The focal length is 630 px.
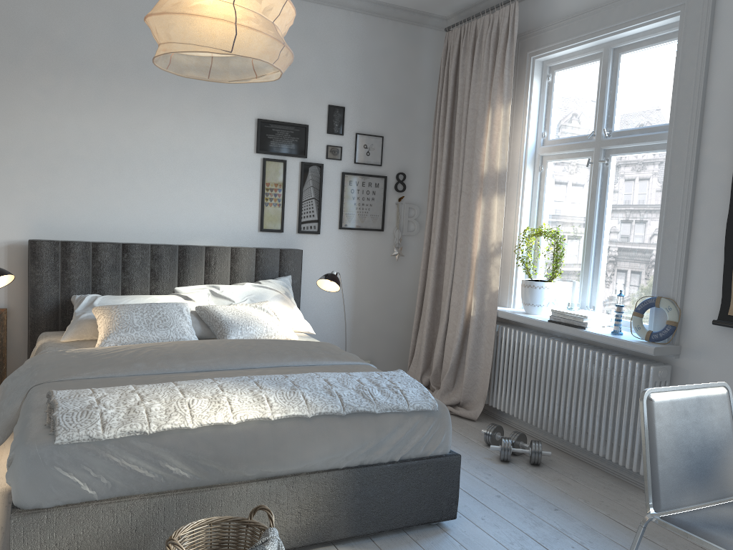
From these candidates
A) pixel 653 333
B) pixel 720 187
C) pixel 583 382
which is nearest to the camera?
pixel 720 187

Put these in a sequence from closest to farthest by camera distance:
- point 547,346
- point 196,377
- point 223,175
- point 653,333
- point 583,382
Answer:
point 196,377
point 653,333
point 583,382
point 547,346
point 223,175

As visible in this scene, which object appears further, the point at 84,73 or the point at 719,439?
the point at 84,73

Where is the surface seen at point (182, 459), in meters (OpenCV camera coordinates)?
(-0.61, 0.58, 2.12)

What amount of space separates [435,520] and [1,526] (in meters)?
1.71

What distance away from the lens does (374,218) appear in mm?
4777

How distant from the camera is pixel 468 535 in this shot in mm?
2612

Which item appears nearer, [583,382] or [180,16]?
[180,16]

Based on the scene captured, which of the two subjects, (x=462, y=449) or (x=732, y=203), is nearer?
(x=732, y=203)

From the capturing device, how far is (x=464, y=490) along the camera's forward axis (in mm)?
3056

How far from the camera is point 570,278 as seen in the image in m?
3.90

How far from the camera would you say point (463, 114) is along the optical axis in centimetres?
428

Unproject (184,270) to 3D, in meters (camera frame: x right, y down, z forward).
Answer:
(-1.16, -0.10, 4.05)

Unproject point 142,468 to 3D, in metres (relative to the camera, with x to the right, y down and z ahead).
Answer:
(-0.73, 0.59, 2.08)

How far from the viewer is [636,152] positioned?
3.43m

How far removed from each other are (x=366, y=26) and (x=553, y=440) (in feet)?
10.2

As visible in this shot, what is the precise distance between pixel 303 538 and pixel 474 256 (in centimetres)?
232

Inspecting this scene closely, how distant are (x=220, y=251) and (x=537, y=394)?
2186 millimetres

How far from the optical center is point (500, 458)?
3459mm

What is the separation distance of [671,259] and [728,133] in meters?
0.62

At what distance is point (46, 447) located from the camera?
197 centimetres

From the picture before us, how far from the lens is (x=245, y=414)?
2238 mm

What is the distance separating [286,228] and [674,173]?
8.21 feet
